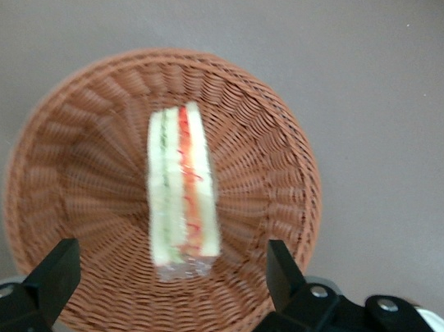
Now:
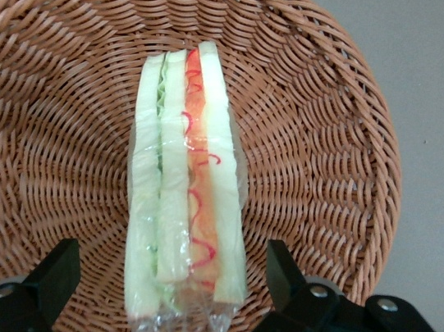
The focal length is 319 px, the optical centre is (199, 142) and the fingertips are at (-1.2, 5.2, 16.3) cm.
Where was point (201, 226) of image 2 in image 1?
[191, 216]
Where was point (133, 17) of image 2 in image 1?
[142, 86]
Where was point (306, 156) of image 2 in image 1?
[263, 172]
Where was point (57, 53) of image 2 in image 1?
[92, 112]
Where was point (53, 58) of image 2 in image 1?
[89, 115]
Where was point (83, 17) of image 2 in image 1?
[110, 89]
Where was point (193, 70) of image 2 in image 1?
[183, 122]
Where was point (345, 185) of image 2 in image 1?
[288, 191]
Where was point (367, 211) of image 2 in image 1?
[301, 207]
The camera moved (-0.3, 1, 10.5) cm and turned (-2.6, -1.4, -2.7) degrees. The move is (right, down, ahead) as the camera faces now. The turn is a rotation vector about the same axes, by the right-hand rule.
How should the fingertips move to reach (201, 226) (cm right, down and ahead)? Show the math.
Same point in image 1: (191, 216)
Lens distortion: small
Without the rotation = (191, 216) rotated by (2.6, 1.4, 2.7) degrees = (196, 201)
Parallax in y = 201 − 226 = -25 px
Pixels from centre = 201 − 142 = 59 px
Depth = (focal length × move down − pixels from centre × move ahead) ÷ parallax = (319 × 1 − 59 × 10.5) ÷ (-25) = (319 − 619.5) ÷ (-25) = -300.5 ÷ (-25) = 12.0 cm
Right of the camera = (x − centre x) × depth ÷ focal length = (201 − 199) × 12.0 ÷ 319 = 0.1 cm
Down from the camera = (y − centre y) × depth ÷ focal length = (226 − 142) × 12.0 ÷ 319 = 3.2 cm
Offset = (right, down, depth) − fingertips = (0.1, 3.2, 12.0) − (-1.2, 5.2, 16.3) = (1.3, -2.0, -4.3) cm
If I closed now, would that point be between the fingertips? no
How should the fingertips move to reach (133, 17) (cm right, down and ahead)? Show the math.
Same point in image 1: (142, 86)
Lens distortion: small
Without the rotation = (142, 86) rotated by (2.6, 1.4, 2.7) degrees = (153, 69)
Parallax in y = 69 − 17 = 52 px
Pixels from centre = 69 − 142 = -73 px
Depth = (focal length × move down − pixels from centre × move ahead) ÷ parallax = (319 × 1 − (-73) × 10.5) ÷ 52 = (319 − (-766.5)) ÷ 52 = 1085.5 ÷ 52 = 20.9 cm
Right of the camera = (x − centre x) × depth ÷ focal length = (133 − 199) × 20.9 ÷ 319 = -4.3 cm
Down from the camera = (y − centre y) × depth ÷ focal length = (17 − 142) × 20.9 ÷ 319 = -8.2 cm
Offset = (right, down, depth) − fingertips = (-4.3, -8.2, 20.9) − (-1.2, 5.2, 16.3) = (-3.1, -13.4, 4.6) cm
If I closed now, would that point be between the fingertips? no
